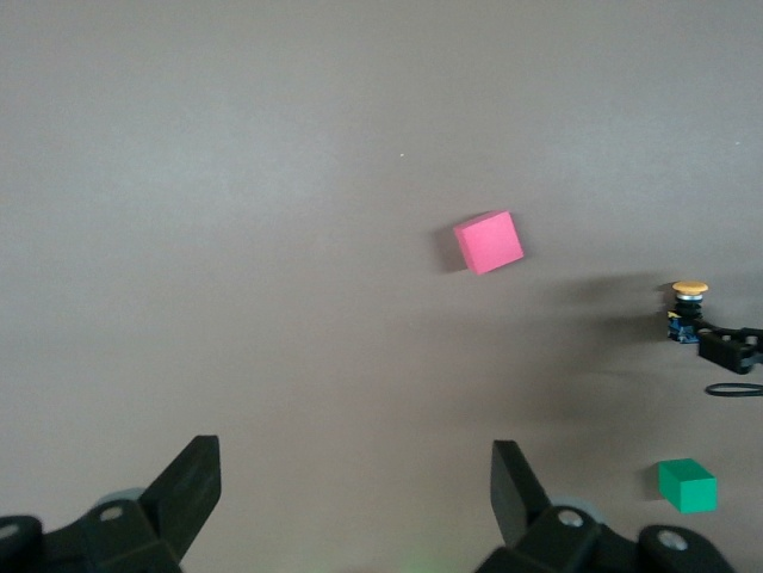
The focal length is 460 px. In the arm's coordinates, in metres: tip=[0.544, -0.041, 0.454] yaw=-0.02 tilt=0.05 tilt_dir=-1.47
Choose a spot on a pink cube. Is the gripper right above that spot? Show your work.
Pink cube: pixel (489, 239)
Going straight down, the gripper lands at: (375, 289)
Gap right in the image: about 0.138 m
Gap up in the image: about 0.066 m
Image right, in the arm's axes = (cos(yaw), sin(yaw)) = (cos(-0.02), sin(-0.02)) = (1.000, -0.020)
Image up, in the arm's axes = (-sin(yaw), cos(yaw)) = (0.020, 1.000)
Move = gap right * image right + gap up * image up = 0.138 * (1.000, -0.020) + 0.066 * (0.020, 1.000) = (0.139, 0.063) m
Goal = tip + move = (0.544, -0.041) + (0.139, 0.063) = (0.683, 0.022) m
Distance to move = sqrt(0.139^2 + 0.063^2) = 0.153 m
Lined up (within 0.02 m)? 0.153 >= 0.02, so no
